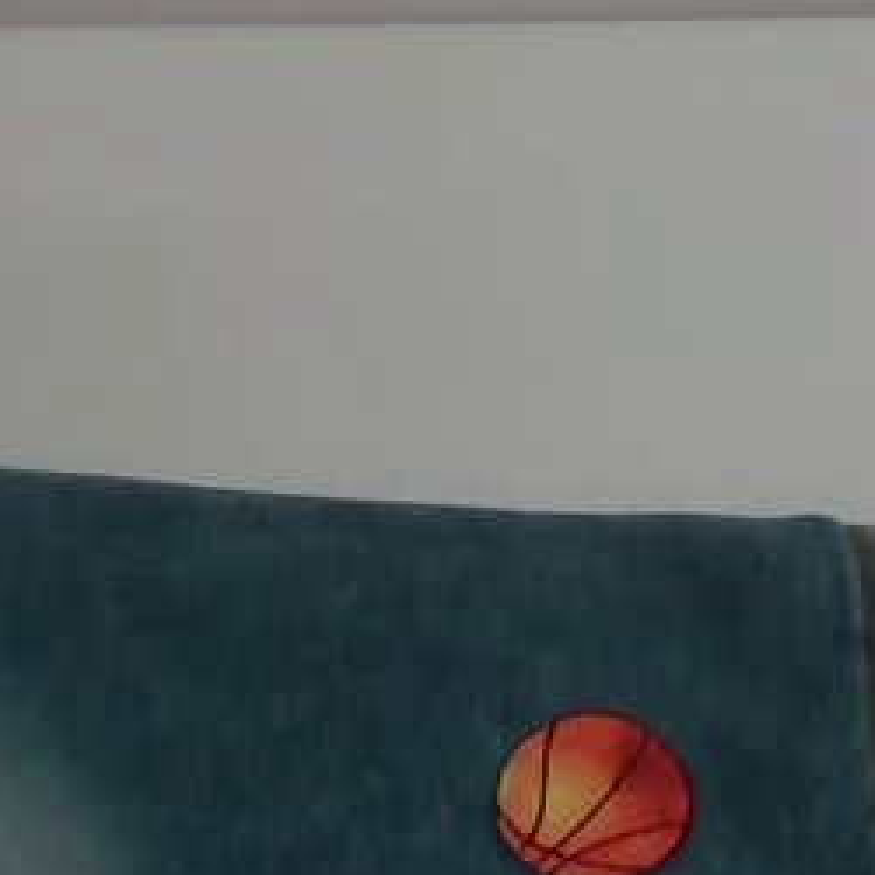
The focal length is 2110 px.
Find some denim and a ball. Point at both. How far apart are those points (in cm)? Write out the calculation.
Denim: at (43, 740), depth ≈ 29.4 cm
Ball: at (596, 810), depth ≈ 29.1 cm
Gap across the image ≈ 7.7 cm
Depth gap = 29.4 - 29.1 = 0.3 cm
Straight-line distance = sqrt(gap across the image^2 + depth gap^2) = sqrt(7.7^2 + 0.3^2) = 7.7 cm
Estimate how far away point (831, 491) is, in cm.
33.3
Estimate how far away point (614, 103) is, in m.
0.390
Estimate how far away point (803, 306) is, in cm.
35.9
